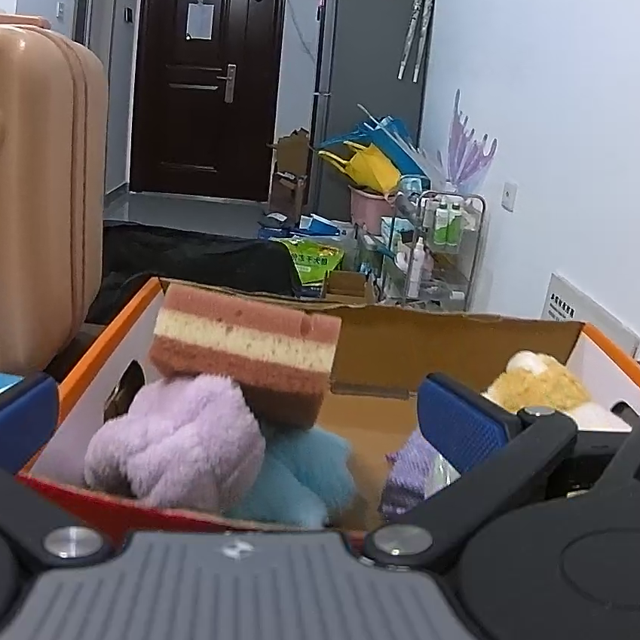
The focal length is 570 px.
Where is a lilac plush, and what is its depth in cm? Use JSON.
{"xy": [186, 445], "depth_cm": 18.0}
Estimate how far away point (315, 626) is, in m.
0.045
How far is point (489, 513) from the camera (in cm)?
6.5
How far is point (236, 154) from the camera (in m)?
4.613
